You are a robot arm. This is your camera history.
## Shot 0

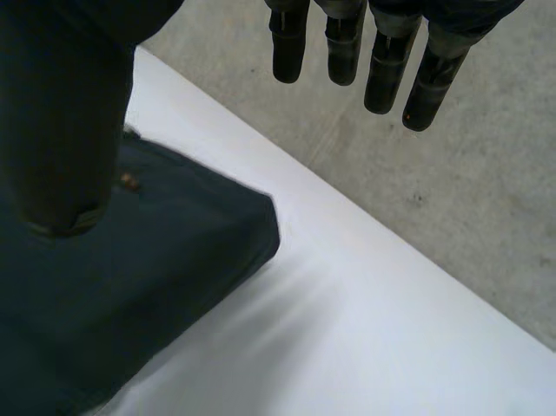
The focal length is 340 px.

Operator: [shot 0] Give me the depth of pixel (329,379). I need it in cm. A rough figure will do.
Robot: 27 centimetres.
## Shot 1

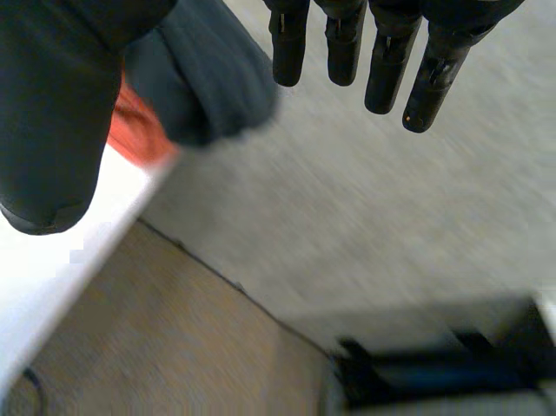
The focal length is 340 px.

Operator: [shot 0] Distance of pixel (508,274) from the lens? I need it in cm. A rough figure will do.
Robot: 54 centimetres.
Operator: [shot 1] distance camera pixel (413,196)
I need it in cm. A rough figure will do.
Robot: 82 centimetres.
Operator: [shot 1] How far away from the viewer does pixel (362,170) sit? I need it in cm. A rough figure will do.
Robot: 80 centimetres.
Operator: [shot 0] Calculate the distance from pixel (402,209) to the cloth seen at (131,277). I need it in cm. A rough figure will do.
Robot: 53 centimetres.
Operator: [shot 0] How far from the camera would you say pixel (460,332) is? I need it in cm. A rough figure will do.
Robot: 43 centimetres.
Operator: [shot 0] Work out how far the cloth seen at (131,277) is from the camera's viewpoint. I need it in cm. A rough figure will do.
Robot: 18 centimetres.
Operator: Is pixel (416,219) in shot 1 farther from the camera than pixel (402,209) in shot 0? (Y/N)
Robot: Y.
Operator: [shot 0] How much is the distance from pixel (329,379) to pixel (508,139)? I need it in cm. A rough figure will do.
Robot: 46 centimetres.
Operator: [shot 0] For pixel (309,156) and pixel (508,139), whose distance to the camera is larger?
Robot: Pixel (309,156).
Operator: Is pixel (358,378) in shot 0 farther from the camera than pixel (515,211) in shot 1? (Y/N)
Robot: N.
